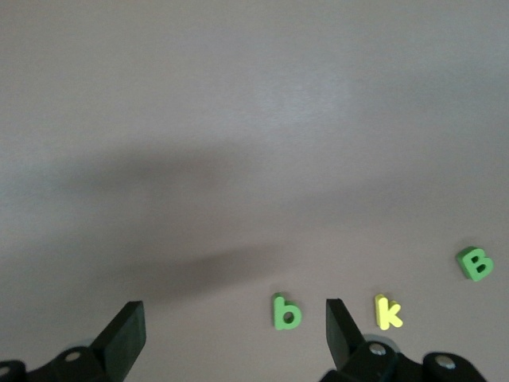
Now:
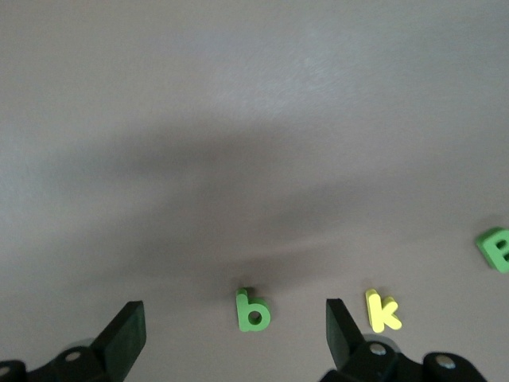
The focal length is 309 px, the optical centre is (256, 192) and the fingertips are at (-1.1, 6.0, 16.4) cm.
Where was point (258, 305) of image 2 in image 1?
[293, 306]
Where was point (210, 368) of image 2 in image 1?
[245, 363]
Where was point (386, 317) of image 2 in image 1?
[391, 317]
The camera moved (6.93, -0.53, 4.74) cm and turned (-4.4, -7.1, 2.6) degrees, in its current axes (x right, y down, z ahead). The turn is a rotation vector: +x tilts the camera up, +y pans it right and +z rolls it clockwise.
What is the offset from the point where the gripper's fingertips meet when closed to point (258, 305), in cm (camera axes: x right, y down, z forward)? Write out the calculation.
In image 1: (293, 306)
Lens distortion: small
Corrected for the turn = (293, 306) rotated by (4.4, 7.1, -2.6) degrees = (336, 279)
Disparity in x = 336 - 258 = 78 px
Pixels from centre = 336 - 256 = 80 px
Depth = (focal length * move right - pixels from centre * move ahead) / disparity = (309 * 6.93 - 80 * 4.74) / 78 = (2141.37 - 379.2) / 78 = 1762.17 / 78 = 22.6 cm
Right of the camera = (x - centre x) * depth / focal length = (258 - 256) * 22.6 / 309 = 0.1 cm
Down from the camera = (y - centre y) * depth / focal length = (305 - 192) * 22.6 / 309 = 8.3 cm
From the fingertips = (right, down, depth) - fingertips = (0.1, 8.3, 22.6) - (-1.1, 6.0, 16.4) = (1.2, 2.3, 6.2) cm
Would the fingertips close on that exact spot? no
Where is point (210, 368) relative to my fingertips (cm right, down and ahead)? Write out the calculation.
In image 1: (245, 363)
Lens distortion: small
Corrected for the turn = (245, 363) rotated by (4.4, 7.1, -2.6) degrees = (290, 333)
Disparity in x = 290 - 210 = 80 px
Pixels from centre = 290 - 256 = 34 px
Depth = (focal length * move right - pixels from centre * move ahead) / disparity = (309 * 6.93 - 34 * 4.74) / 80 = (2141.37 - 161.16) / 80 = 1980.21 / 80 = 24.8 cm
Right of the camera ~ -3.7 cm
Down from the camera ~ 14.3 cm
From the fingertips = (right, down, depth) - fingertips = (-3.7, 14.3, 24.8) - (-1.1, 6.0, 16.4) = (-2.6, 8.3, 8.4) cm
Would the fingertips close on that exact spot? no
